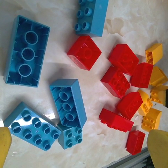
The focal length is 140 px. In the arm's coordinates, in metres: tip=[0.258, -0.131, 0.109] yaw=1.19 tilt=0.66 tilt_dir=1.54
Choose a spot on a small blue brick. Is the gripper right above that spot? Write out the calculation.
Small blue brick: at (70, 136)
Where the gripper would land: (32, 97)
Offset right in the picture ≈ 0.041 m
Offset up in the picture ≈ -0.059 m
Picture right, in the arm's axes = (cos(yaw), sin(yaw)) = (cos(1.19), sin(1.19)) = (0.372, 0.928)
Picture up, in the arm's axes = (-sin(yaw), cos(yaw)) = (-0.928, 0.372)
Move = offset right · picture right + offset up · picture up = 0.041 · (0.372, 0.928) + (-0.059) · (-0.928, 0.372) = (0.070, 0.016) m
Goal = tip + move = (0.258, -0.131) + (0.070, 0.016) = (0.328, -0.115) m
Length of the move = √(0.070² + 0.016²) = 0.072 m
Lined up (within 0.02 m)? 0.072 ≥ 0.02, so no
